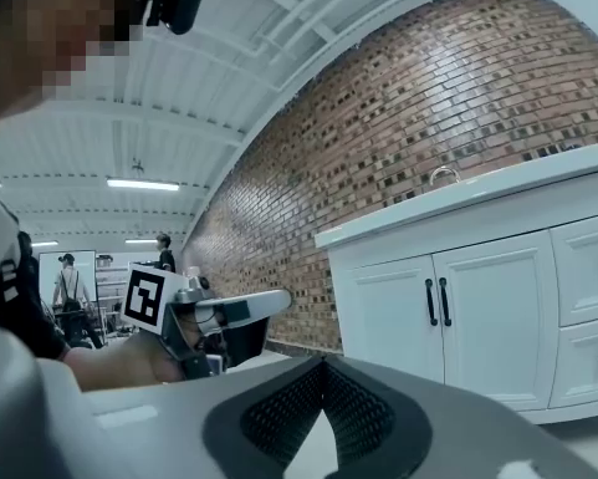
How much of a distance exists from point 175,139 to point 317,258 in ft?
9.241

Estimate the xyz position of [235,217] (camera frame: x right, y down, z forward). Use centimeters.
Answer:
(-87.0, -31.5, 257.5)

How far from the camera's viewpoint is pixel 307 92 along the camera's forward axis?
5.080 feet

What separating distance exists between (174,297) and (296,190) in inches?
58.01

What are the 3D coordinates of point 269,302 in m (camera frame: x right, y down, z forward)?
(-0.033, 0.068, 0.195)

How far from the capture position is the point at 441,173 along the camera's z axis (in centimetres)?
73.2

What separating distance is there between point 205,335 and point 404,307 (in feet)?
1.563

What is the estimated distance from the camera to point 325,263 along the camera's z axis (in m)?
1.287

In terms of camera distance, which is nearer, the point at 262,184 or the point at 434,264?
the point at 434,264

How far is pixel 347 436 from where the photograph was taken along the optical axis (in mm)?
62

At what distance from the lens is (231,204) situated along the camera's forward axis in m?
2.721

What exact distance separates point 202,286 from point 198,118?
2.955 meters

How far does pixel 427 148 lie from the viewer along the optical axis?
0.793 meters

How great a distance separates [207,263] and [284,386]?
13.644ft

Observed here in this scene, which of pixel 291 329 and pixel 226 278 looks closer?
pixel 291 329

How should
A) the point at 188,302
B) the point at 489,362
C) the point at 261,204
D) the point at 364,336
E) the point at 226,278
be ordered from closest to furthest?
the point at 188,302
the point at 489,362
the point at 364,336
the point at 261,204
the point at 226,278

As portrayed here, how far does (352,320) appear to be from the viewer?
568 millimetres

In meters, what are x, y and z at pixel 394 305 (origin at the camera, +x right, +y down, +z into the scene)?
(0.268, 0.182, 0.462)

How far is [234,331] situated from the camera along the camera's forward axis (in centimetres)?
21.0

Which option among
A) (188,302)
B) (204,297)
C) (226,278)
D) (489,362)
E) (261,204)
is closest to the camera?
(188,302)

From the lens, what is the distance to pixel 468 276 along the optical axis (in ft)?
1.070

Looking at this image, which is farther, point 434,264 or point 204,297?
point 434,264

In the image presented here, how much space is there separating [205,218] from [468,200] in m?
4.252
